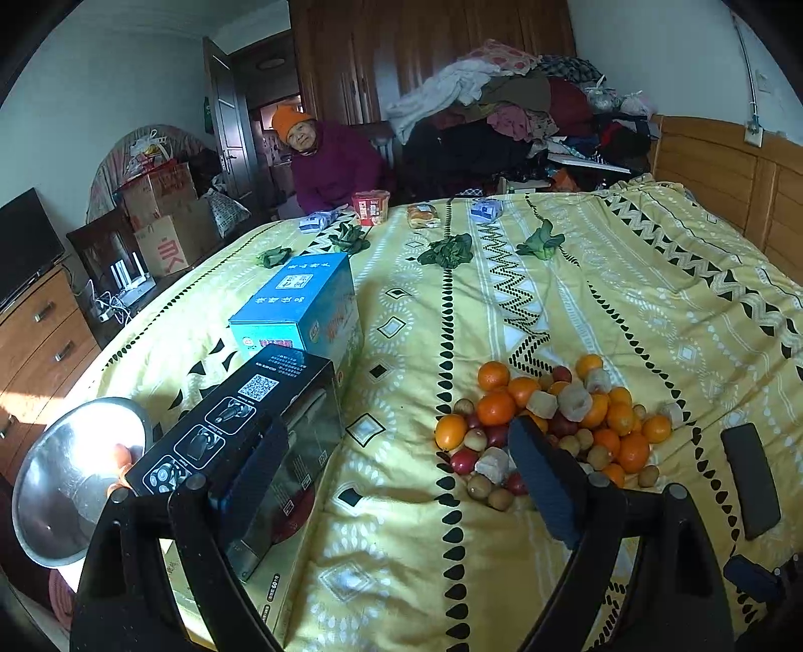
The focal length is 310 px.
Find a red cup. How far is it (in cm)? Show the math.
Pixel: (370, 207)
Opposite edges: (354, 208), (388, 208)
Span in the image = 388 - 354 = 34 px
Real span ~ 11.0 cm
Distance = focal length * real span / span in the image = 310 * 11.0 / 34 = 100.3 cm
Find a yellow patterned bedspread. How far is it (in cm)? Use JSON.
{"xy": [628, 301], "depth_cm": 46.0}
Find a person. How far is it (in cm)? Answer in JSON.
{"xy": [331, 161], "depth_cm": 123.6}
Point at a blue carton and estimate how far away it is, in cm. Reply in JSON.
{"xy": [301, 296], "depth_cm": 29.5}
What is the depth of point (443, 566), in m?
0.193
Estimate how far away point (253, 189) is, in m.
2.247
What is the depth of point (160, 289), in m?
1.189
